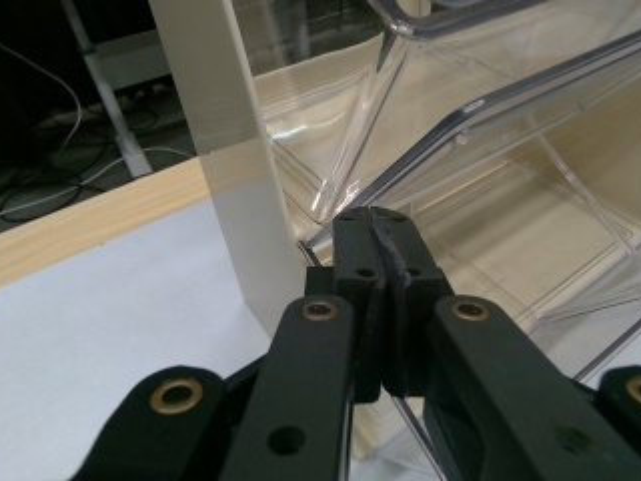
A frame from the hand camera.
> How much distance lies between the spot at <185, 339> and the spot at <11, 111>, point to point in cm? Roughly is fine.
188 centimeters
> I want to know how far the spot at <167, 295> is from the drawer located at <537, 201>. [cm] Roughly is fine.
28 centimeters
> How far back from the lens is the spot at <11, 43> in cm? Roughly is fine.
176 centimeters
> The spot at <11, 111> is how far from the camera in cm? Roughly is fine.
170 centimeters
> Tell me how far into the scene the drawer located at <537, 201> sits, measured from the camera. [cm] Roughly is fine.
33 centimeters
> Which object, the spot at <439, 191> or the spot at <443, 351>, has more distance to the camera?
the spot at <439, 191>
